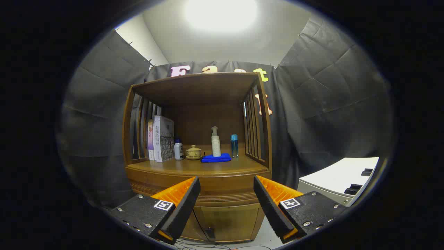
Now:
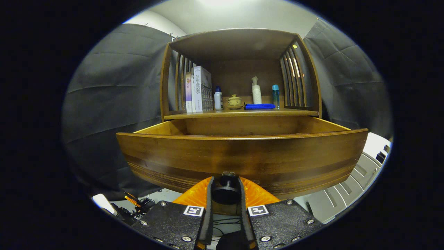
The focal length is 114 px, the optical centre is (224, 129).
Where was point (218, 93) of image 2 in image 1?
[178, 144]
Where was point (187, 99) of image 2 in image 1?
[149, 147]
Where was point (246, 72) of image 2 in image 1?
[208, 118]
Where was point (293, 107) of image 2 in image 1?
[251, 156]
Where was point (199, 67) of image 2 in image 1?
[159, 117]
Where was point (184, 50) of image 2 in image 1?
[147, 94]
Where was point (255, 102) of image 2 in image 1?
[213, 153]
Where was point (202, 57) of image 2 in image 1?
[165, 101]
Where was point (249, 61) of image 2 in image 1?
[212, 107]
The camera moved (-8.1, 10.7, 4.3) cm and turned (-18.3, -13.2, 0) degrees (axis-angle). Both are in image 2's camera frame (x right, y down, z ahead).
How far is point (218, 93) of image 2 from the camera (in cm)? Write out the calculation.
Match in image 1: (178, 144)
Lens distortion: too large to triangulate
Depth ~ 53.7 cm
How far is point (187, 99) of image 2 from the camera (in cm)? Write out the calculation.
Match in image 1: (149, 147)
Lens distortion: too large to triangulate
Depth ~ 52.1 cm
